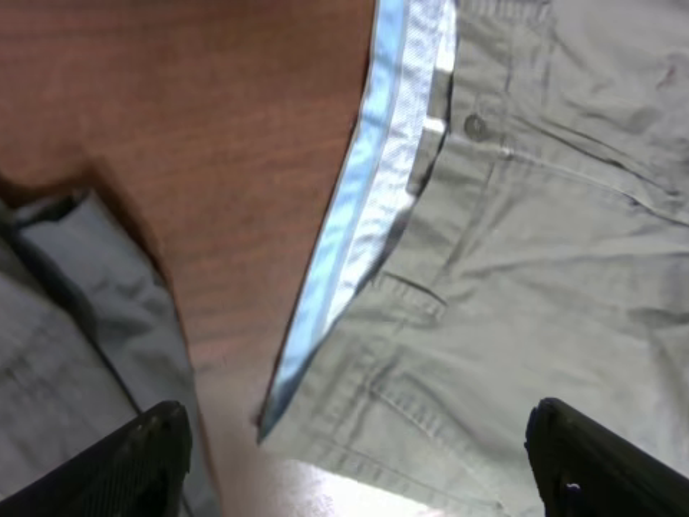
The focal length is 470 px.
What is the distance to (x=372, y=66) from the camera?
0.931 ft

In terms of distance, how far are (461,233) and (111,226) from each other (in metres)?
0.207

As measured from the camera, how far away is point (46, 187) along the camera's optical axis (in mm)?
255

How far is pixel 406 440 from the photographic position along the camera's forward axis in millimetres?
316

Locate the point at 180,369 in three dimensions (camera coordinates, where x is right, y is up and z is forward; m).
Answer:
(-0.092, -0.062, 0.264)

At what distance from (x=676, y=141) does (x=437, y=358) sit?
24.2 centimetres

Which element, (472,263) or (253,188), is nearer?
(253,188)

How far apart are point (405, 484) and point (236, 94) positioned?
10.87 inches

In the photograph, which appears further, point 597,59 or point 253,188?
point 597,59

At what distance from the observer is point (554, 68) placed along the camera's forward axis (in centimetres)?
30.8

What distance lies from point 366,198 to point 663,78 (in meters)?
0.240

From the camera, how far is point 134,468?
0.244ft

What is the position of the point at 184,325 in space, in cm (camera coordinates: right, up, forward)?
(-9.4, -3.9, 27.7)

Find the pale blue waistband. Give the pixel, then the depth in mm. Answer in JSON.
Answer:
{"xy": [358, 216], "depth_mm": 291}

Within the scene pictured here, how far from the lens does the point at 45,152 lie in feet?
0.831

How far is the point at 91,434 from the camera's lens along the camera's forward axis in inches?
9.18

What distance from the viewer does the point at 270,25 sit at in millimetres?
270
